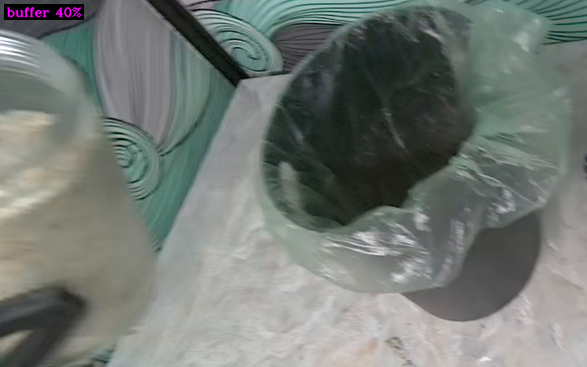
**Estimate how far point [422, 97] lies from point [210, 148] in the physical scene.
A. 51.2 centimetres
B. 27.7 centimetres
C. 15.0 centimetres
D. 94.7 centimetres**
A

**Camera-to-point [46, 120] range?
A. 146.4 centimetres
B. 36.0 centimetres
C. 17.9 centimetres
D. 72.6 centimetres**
C

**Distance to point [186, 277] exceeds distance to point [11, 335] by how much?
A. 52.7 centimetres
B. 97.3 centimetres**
A

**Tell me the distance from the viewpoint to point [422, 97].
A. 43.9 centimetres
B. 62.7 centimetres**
A

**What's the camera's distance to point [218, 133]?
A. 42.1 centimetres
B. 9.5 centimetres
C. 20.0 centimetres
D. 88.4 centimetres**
D

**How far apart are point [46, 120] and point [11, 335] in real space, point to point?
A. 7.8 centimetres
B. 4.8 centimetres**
A

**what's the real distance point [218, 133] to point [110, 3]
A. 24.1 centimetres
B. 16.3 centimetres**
A

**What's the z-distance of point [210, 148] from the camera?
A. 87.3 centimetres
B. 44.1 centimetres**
A

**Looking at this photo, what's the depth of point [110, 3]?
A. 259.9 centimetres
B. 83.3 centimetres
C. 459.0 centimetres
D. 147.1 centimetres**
B

